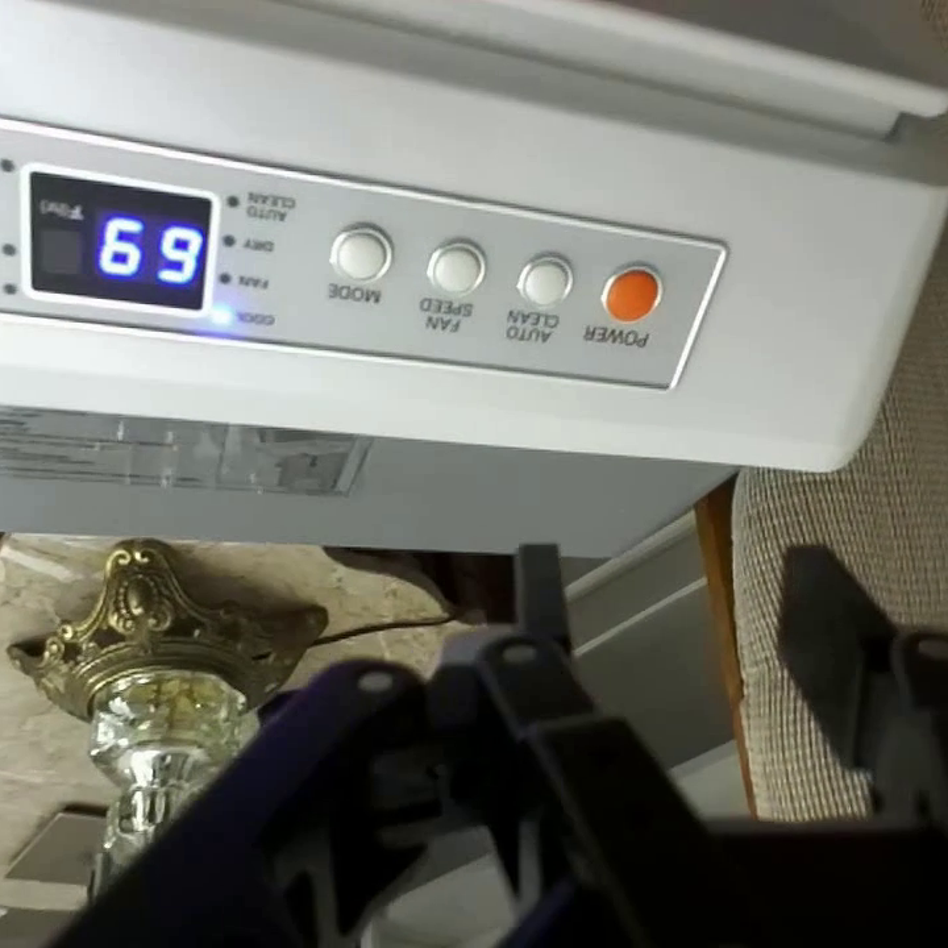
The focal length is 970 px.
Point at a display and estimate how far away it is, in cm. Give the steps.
Location: (120, 235)
Opposite edges: (109, 301), (124, 184)
Apparent span = √((124 - 109)² + (301 - 184)²) = 118 px
Physical span ≈ 2.9 cm
Depth = focal length × physical span / apparent span = 970 × 2.9 / 118 = 23.8 cm
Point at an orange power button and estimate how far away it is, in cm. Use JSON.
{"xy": [635, 285], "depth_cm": 27.1}
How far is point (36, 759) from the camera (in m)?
0.854
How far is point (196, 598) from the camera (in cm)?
72.4
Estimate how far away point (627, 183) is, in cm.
25.4
